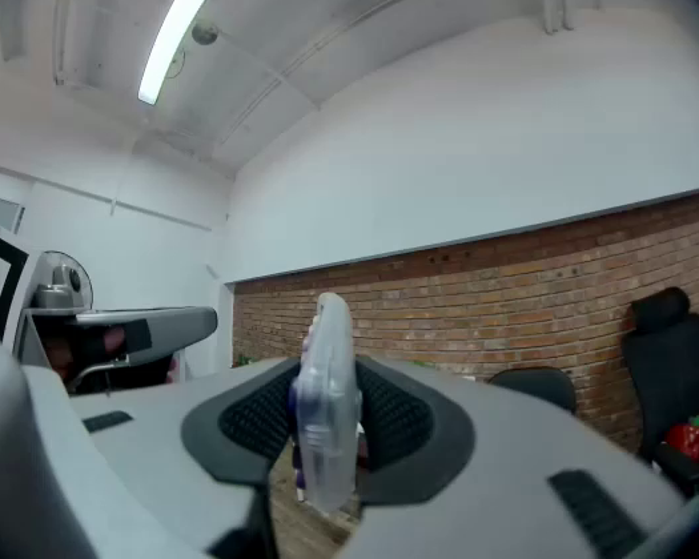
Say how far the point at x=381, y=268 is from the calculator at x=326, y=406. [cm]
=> 118.8 cm.
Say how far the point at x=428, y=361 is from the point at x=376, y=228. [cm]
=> 78.9 cm.
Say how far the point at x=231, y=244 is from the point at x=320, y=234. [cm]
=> 148.2 cm.
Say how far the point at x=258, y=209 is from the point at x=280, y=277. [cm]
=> 78.1 cm.
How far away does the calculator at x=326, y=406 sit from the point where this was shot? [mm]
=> 85 mm.
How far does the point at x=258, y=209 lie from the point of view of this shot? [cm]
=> 188.8 cm.
